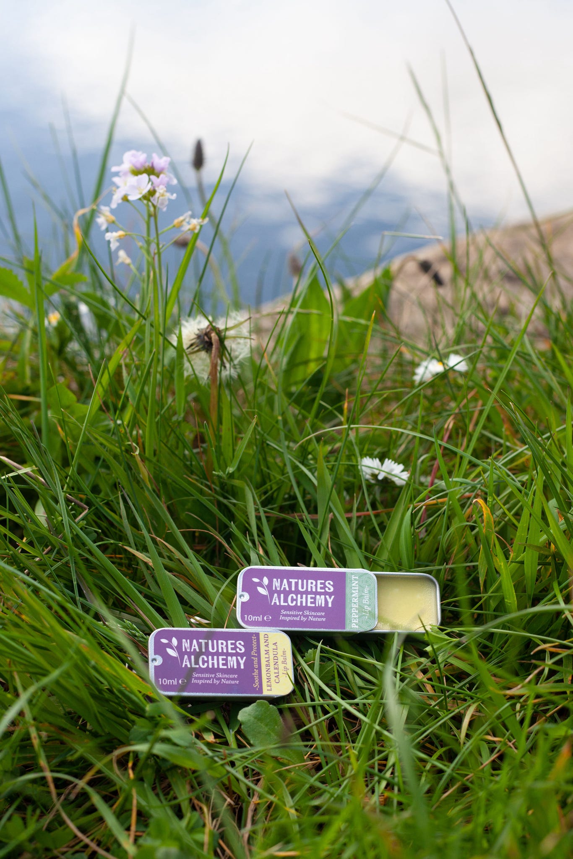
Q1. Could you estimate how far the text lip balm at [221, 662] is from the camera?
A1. roughly 0.305 meters

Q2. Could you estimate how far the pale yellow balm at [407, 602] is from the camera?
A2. roughly 0.327 meters

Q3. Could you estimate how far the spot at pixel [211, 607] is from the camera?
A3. roughly 0.333 meters

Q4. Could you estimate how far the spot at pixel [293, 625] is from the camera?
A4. roughly 0.323 meters

